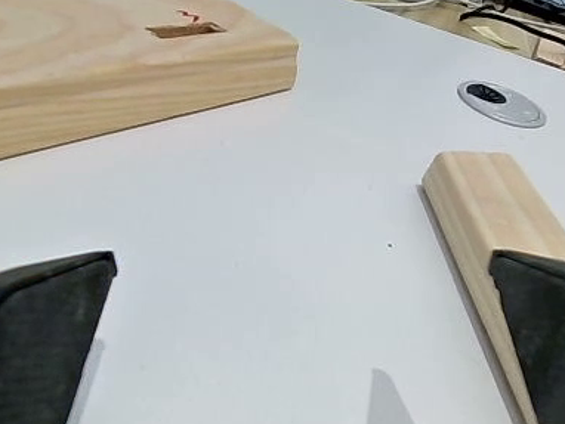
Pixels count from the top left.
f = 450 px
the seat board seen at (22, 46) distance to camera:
17.2 cm
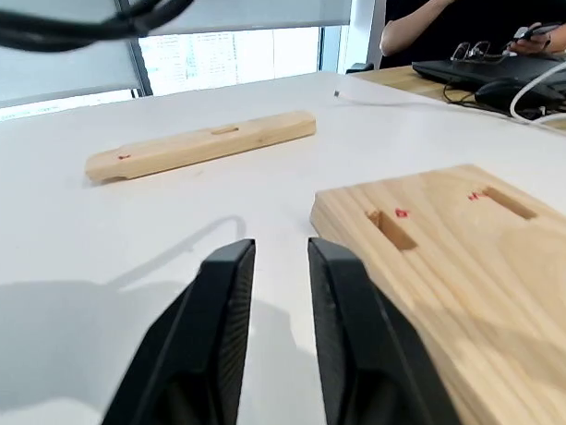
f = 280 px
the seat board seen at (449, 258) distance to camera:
14.6 cm
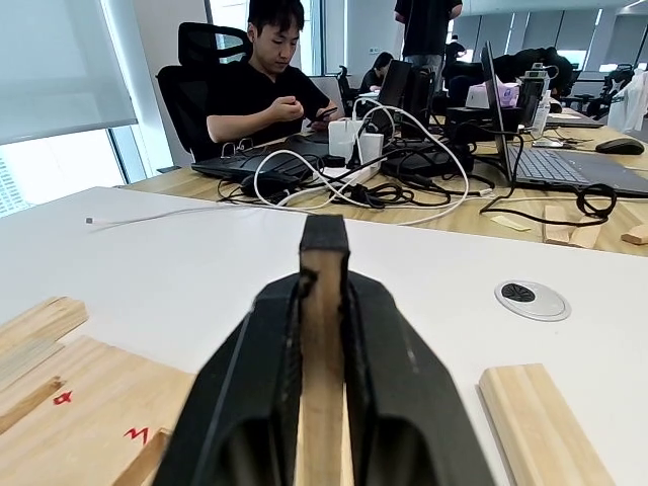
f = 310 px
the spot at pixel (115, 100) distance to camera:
158.2 cm
